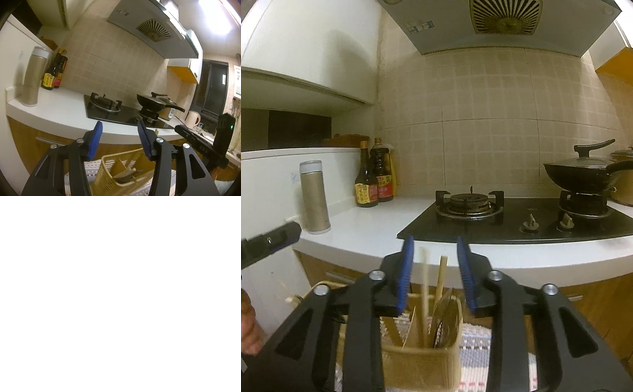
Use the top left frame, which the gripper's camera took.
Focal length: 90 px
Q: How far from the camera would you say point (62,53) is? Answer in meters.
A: roughly 0.507 meters
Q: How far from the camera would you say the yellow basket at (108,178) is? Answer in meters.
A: roughly 0.105 meters
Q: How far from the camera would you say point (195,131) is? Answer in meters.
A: roughly 0.849 meters
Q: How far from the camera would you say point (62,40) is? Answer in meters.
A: roughly 0.544 meters
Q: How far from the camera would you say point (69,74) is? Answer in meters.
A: roughly 0.685 meters
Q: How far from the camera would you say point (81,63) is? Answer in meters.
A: roughly 0.701 meters
